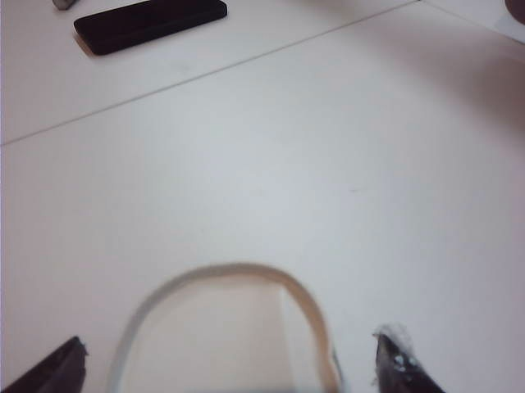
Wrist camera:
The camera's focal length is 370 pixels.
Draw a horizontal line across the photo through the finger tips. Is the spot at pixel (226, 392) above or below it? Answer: Below
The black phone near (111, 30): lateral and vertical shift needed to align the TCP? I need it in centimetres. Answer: Left 16.7 cm / up 2.2 cm
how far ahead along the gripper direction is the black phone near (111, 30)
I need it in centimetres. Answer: 37.4 cm
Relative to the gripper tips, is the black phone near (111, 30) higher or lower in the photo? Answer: Higher
